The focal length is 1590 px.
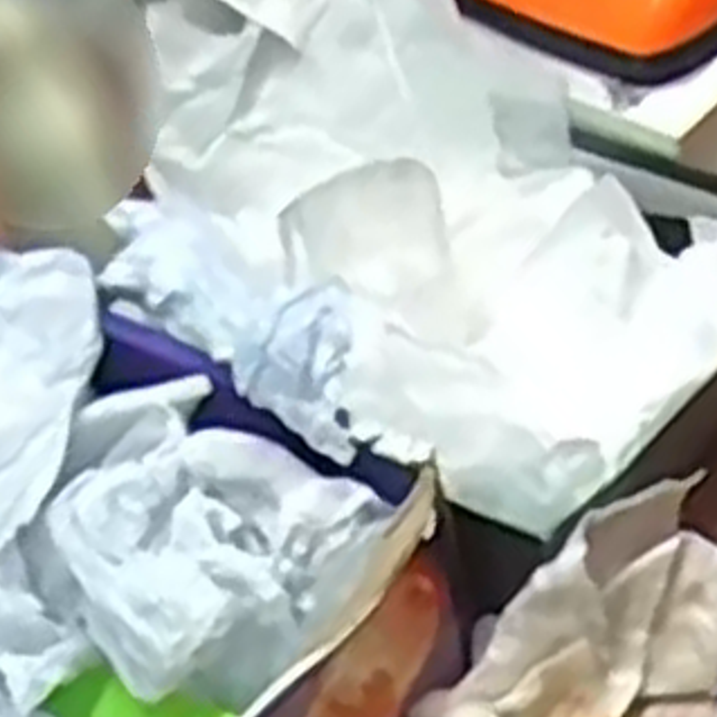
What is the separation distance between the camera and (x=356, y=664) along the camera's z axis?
660mm

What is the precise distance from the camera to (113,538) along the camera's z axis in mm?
669

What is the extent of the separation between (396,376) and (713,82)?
0.268 meters

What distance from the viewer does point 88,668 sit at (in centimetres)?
67.2

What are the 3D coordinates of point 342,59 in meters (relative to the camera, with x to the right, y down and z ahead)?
(-0.008, -0.165, 0.888)

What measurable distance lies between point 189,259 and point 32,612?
17.5cm

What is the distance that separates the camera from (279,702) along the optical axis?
0.619m

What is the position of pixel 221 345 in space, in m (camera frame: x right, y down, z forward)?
(-0.057, -0.006, 0.684)

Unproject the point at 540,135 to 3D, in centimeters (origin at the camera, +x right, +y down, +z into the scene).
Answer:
(10.1, -12.4, 87.8)

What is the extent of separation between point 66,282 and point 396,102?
9.59 inches

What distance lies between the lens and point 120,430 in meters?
0.711

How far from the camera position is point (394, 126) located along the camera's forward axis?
2.924 ft

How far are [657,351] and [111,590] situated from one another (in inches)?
10.42

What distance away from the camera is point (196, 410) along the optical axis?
2.331ft

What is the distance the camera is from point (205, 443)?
69.8 cm

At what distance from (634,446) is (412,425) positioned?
0.327 feet

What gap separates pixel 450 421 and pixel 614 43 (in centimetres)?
26.4

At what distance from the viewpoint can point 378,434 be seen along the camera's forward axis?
66.8 cm
